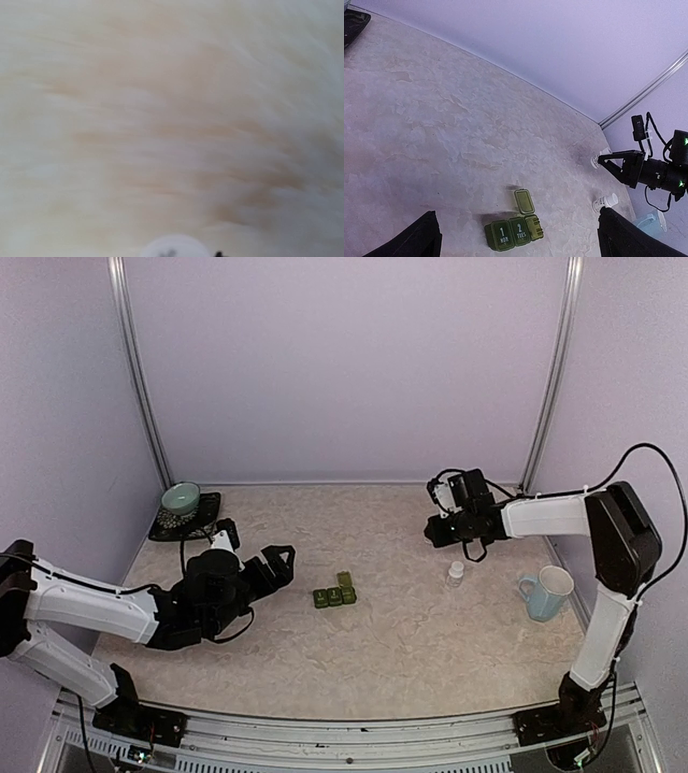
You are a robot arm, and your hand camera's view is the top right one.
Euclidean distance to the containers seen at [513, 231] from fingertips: 160 mm
